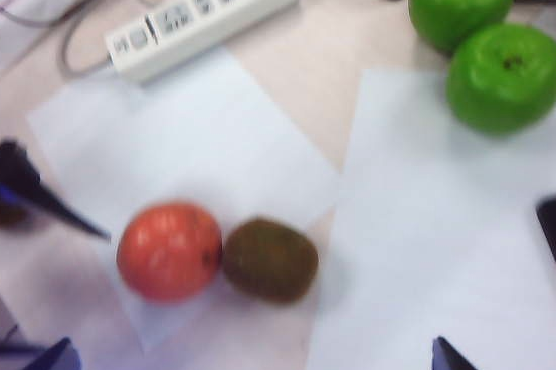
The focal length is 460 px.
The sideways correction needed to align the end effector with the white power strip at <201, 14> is 9 cm to the left.
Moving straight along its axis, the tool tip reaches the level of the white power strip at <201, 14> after 39 cm.
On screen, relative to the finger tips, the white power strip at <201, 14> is higher.
